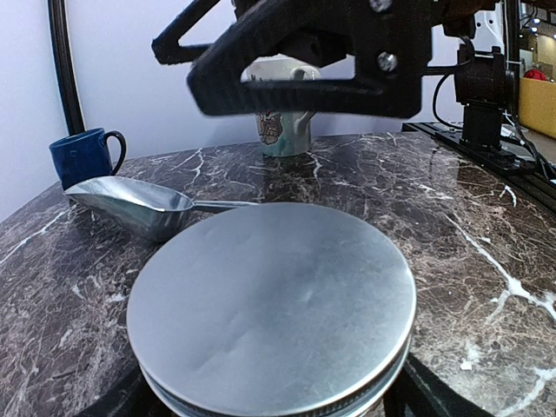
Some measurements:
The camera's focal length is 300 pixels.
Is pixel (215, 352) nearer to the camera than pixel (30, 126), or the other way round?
Pixel (215, 352)
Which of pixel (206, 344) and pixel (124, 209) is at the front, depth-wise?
Pixel (206, 344)
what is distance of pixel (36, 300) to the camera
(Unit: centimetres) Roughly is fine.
18 centimeters
